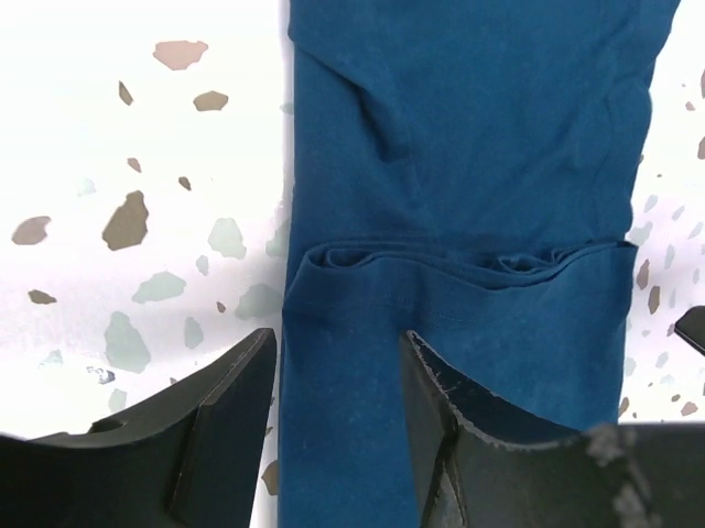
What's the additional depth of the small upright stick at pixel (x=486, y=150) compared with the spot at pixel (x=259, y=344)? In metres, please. Not in view
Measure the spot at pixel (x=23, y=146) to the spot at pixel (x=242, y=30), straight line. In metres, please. 0.094 m
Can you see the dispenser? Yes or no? No
